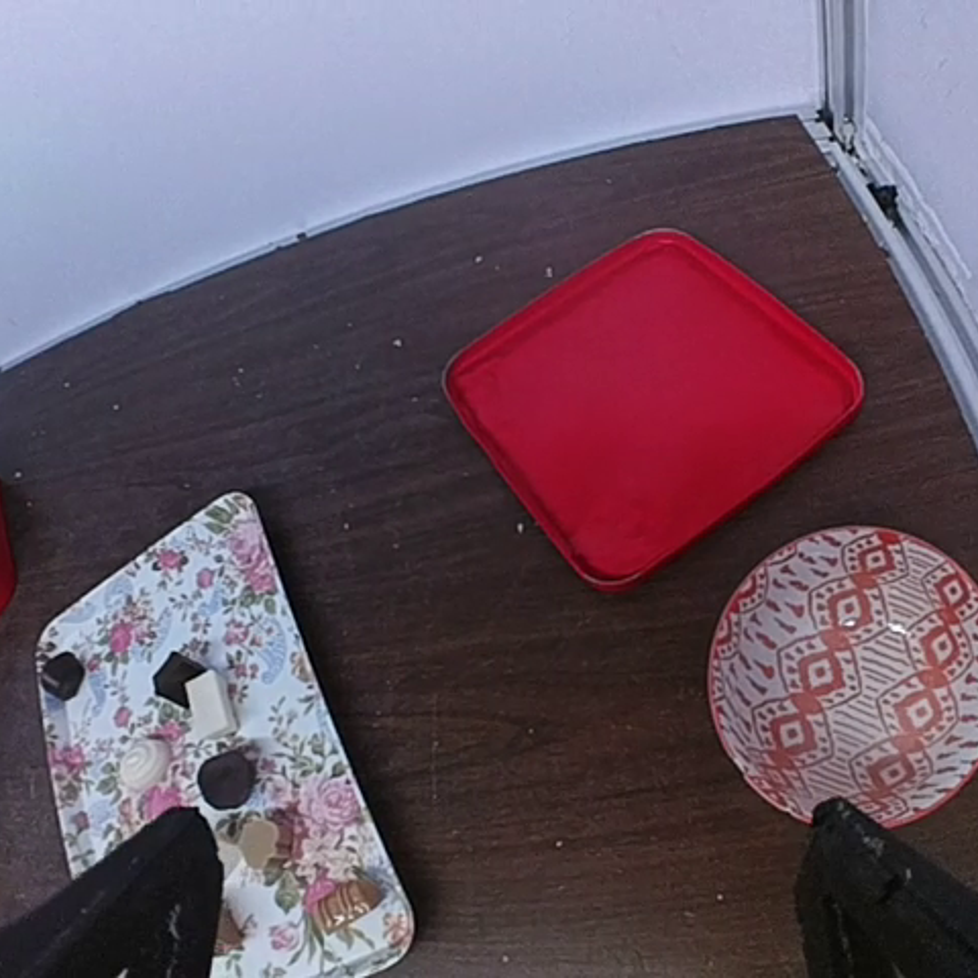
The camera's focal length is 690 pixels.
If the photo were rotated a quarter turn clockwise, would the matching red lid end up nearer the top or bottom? Bottom.
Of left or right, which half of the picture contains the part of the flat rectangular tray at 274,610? Left.
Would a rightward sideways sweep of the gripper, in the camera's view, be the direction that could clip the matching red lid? Yes.
